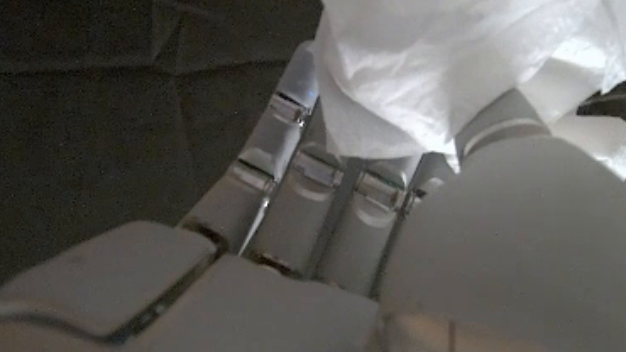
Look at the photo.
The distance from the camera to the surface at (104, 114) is 563 mm.
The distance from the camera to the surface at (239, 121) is 561 mm.
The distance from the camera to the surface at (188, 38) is 546 mm.
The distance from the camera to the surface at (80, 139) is 571 mm.
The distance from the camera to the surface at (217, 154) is 573 mm.
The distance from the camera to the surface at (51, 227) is 599 mm.
